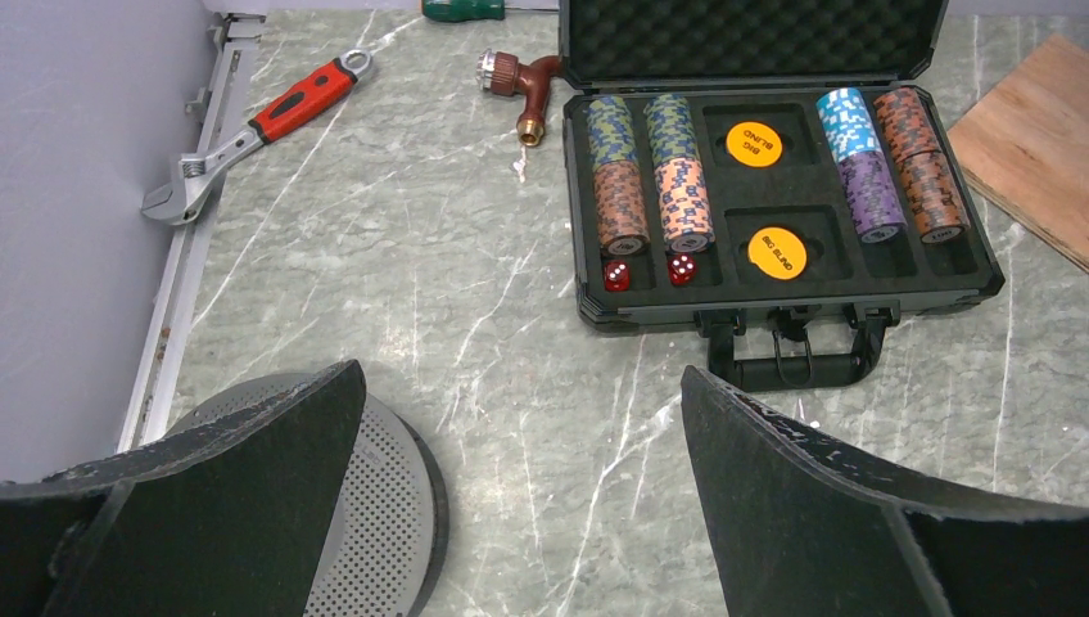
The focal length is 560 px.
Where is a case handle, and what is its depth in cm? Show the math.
Position in the image: (777, 373)
Edge pixels: (797, 319), (801, 388)
Apparent size = sqrt((801 - 797)^2 + (388 - 319)^2) = 69 px
Actual size: about 5.4 cm
Distance = focal length * actual size / apparent size = 560 * 5.4 / 69 = 43.8 cm
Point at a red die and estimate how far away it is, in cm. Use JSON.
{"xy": [682, 266], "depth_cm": 43.5}
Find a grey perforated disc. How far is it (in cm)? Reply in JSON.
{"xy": [383, 553], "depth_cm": 33.9}
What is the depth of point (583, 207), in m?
0.449
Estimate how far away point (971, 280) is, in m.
0.430
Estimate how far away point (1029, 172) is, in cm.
51.5
